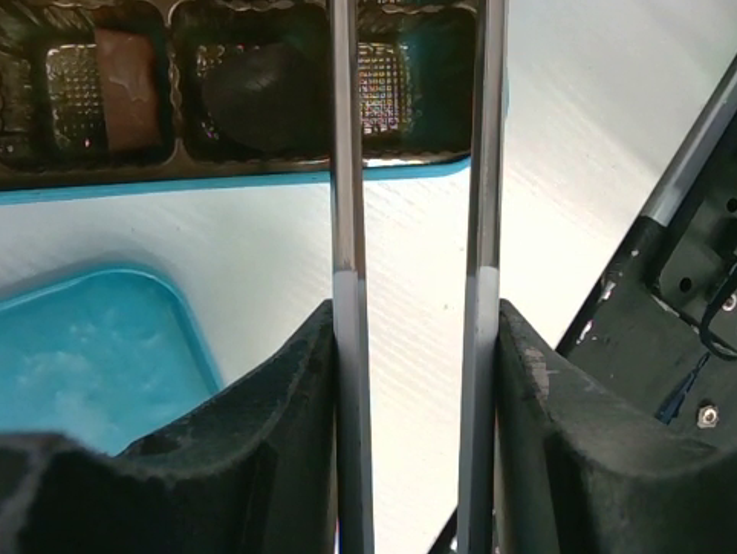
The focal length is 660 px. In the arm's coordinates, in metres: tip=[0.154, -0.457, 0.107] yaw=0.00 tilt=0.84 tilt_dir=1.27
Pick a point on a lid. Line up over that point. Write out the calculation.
Lid: at (75, 360)
Going straight down, the gripper lands at: (339, 259)
Error right in the picture ~ -0.088 m
Error up in the picture ~ -0.029 m
Picture right, in the arm's axes = (cos(yaw), sin(yaw)) = (cos(0.00), sin(0.00)) = (1.000, 0.000)
Picture up, in the arm's axes = (-sin(yaw), cos(yaw)) = (0.000, 1.000)
Move = error right * picture right + error up * picture up = -0.088 * (1.000, 0.000) + (-0.029) * (0.000, 1.000) = (-0.088, -0.029) m
New position = tip + move = (0.154, -0.457) + (-0.088, -0.029) = (0.066, -0.486) m
Length of the move = sqrt((-0.088)**2 + (-0.029)**2) = 0.093 m
Already lined up (within 0.02 m)? 0.093 >= 0.02, so no
